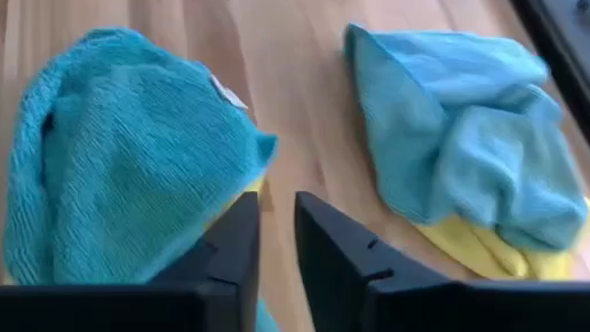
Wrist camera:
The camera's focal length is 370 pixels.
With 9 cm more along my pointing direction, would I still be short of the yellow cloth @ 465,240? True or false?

true

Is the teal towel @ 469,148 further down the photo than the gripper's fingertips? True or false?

False.

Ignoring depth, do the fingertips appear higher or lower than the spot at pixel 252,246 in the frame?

In the frame, the fingertips appear higher than the spot at pixel 252,246.

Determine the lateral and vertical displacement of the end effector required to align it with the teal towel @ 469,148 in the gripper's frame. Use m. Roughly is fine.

The in-plane displacement from the gripper axis to the teal towel @ 469,148 amounts to 0.14 m to the right and 0.03 m down.

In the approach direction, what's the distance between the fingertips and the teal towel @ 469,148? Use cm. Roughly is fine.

13 cm.

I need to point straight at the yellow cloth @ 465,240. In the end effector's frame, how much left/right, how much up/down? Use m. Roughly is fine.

The gripper should go 0.15 m to the right and 0.10 m down.

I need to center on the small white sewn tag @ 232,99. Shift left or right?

Looks like left.

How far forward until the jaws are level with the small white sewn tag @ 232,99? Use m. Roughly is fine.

Around 0.13 m forward.

